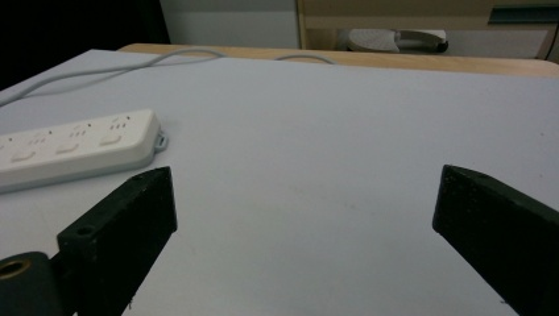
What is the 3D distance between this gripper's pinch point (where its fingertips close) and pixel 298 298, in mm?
89

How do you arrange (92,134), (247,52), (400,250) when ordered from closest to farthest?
(400,250), (92,134), (247,52)

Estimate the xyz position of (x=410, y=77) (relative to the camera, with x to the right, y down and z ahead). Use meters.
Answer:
(0.157, -0.096, 0.340)

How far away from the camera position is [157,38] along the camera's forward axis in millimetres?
1493

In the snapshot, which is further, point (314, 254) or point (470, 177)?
point (314, 254)

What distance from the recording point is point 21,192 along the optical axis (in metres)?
0.271

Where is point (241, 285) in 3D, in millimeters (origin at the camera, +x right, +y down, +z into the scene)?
(-22, 77, 173)

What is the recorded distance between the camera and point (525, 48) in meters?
1.266

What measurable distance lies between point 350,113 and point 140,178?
0.247 metres

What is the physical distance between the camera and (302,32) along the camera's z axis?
55.46 inches

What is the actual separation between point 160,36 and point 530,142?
5.406 feet

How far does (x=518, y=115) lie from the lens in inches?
10.20

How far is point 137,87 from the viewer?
1.394 ft

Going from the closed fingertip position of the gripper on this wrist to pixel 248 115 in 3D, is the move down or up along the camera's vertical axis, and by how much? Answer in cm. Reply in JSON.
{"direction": "up", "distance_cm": 5.4}

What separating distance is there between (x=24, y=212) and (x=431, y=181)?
0.341 metres

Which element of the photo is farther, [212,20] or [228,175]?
[212,20]

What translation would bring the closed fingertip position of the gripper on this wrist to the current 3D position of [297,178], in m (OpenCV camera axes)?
(0.006, 0.010, 0.124)

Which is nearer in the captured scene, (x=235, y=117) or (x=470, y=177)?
(x=470, y=177)

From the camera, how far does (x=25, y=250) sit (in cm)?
21.7

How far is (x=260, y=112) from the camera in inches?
12.70

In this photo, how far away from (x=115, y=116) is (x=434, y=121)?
325 mm

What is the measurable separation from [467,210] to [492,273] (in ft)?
0.056

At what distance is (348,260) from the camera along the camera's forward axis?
0.576 feet

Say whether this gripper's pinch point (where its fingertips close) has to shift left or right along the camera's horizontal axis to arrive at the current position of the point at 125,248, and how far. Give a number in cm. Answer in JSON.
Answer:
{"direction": "left", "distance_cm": 4.6}

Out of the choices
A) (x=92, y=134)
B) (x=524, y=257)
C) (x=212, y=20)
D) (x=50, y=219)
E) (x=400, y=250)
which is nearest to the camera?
(x=524, y=257)

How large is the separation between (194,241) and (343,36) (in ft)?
6.350

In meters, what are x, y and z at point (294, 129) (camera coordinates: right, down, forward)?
(0.016, -0.028, 0.289)
